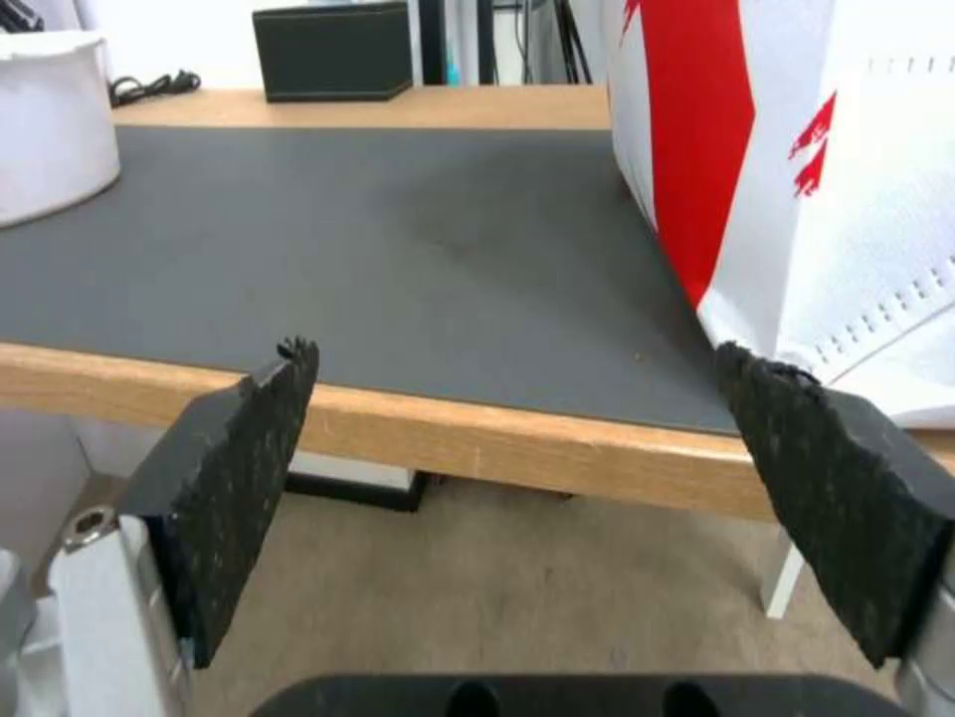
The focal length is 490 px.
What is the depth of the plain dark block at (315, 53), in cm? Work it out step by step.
True span: about 22.5 cm
Edges: (259, 56), (410, 50)
Apparent span = sqrt((410 - 259)^2 + (56 - 50)^2) = 151 px
Depth = focal length * true span / apparent span = 490 * 22.5 / 151 = 73.0 cm
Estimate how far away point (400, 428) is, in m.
0.219
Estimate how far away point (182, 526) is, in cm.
7.7
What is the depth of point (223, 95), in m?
0.837
